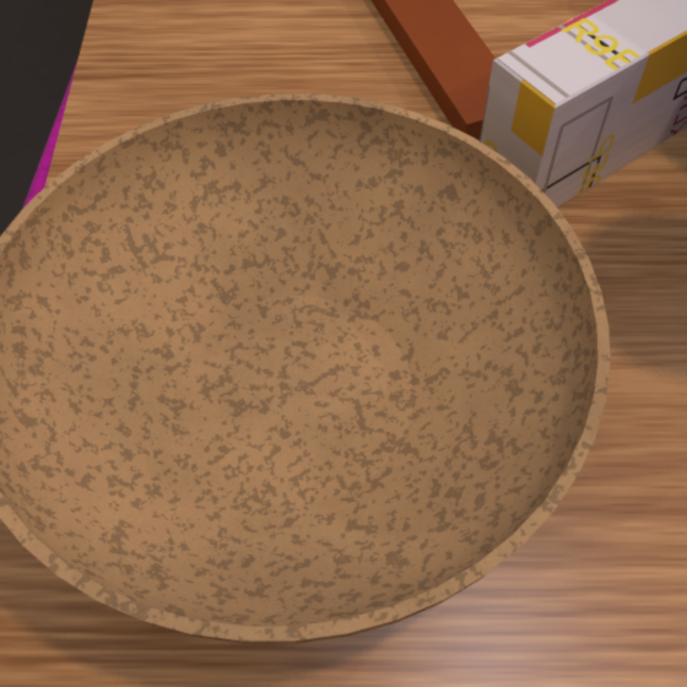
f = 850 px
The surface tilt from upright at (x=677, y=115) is 0°.
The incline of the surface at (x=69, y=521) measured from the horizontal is 50°.
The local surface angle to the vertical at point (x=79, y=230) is 36°.
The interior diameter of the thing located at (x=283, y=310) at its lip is 16.9 cm.
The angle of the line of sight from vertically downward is 33°.
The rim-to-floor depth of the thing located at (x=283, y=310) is 4.5 cm.
